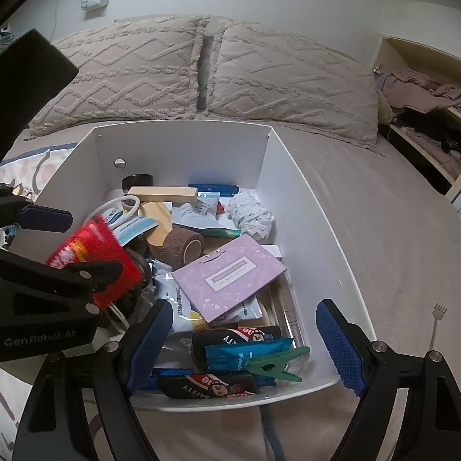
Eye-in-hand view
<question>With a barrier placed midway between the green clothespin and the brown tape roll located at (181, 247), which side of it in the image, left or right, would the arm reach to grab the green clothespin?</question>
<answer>right</answer>
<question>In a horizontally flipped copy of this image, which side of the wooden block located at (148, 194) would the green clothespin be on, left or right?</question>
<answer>left</answer>
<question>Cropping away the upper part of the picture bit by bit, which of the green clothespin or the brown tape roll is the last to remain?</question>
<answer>the green clothespin</answer>
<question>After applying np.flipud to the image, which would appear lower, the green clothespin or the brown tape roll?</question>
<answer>the brown tape roll</answer>
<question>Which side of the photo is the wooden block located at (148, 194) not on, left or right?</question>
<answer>right</answer>
